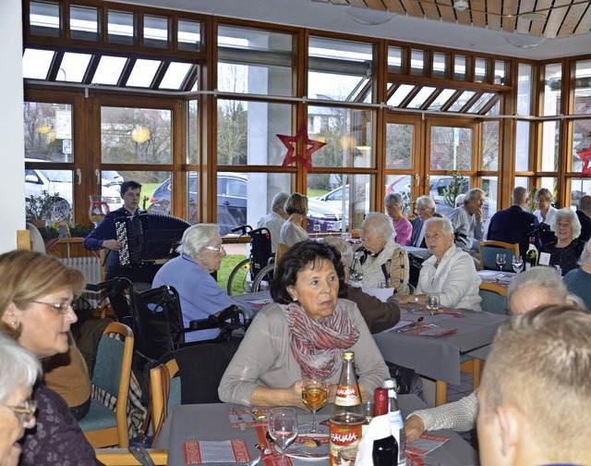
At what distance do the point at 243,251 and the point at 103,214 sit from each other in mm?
2113

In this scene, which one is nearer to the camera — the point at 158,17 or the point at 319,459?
the point at 319,459

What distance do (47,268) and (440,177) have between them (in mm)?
9981

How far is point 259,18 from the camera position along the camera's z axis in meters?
9.67

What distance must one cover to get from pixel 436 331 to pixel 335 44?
6.94 metres

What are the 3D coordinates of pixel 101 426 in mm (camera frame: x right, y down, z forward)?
(-986, 981, 3725)

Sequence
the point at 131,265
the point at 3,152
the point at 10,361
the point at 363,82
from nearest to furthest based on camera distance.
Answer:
the point at 10,361 < the point at 3,152 < the point at 131,265 < the point at 363,82

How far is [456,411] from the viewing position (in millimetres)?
2684

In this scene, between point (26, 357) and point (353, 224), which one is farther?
point (353, 224)

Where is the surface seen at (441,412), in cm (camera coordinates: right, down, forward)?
(52, 64, 262)

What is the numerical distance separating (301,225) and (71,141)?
10.2 ft

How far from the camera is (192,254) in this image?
5.21m

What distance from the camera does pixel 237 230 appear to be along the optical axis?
9602 mm

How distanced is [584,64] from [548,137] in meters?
1.31

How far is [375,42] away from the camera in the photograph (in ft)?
35.3

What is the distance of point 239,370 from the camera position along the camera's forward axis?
10.0 feet

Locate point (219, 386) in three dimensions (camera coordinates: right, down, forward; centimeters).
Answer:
(-32, 63, 304)

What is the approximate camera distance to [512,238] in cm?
916

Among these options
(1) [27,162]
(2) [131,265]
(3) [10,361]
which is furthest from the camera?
(1) [27,162]

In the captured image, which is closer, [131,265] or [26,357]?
[26,357]

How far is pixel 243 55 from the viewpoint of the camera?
9.83 m

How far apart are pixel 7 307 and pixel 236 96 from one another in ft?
24.7

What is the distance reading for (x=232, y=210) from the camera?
10016 mm
